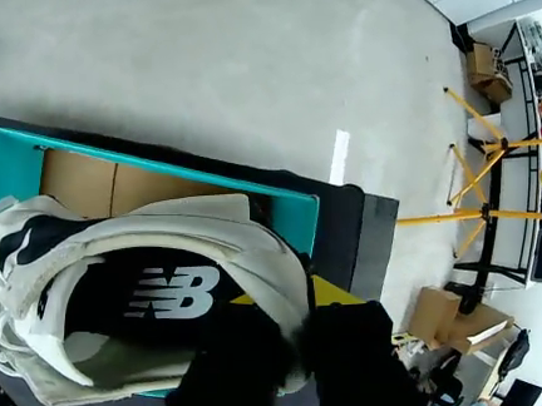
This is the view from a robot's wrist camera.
[request] Point x=341, y=198 farther than the open shoebox @ x=167, y=187 by? Answer in mm. Leave out the unit.
[reply] 115
[request] Please verify whether the lens is less than 1200 mm from point x=502, y=79. (yes/no)
[reply] No.
[request] I'd like the distance from the camera to point x=112, y=124. Answer in mm. Leave out the unit.
[reply] 975
[request] I need to know: is point x=122, y=59 over 600 mm from the camera? (yes/no)
[reply] Yes.
[request] Depth order question: does point x=271, y=300 come after point x=226, y=114 going away from the camera? (yes/no)
[reply] No.
[request] How far into the scene is point x=212, y=89, counting from the camera? Answer in mm. Leave out the unit.
[reply] 1108
[request] Measure the open shoebox @ x=167, y=187 to point x=271, y=300, straight line. Answer in mm. Leave out the unit.
[reply] 335
[request] Kindly provide the distance between point x=112, y=124 and point x=212, y=89. Answer in mm. Leave out the unit.
[reply] 491
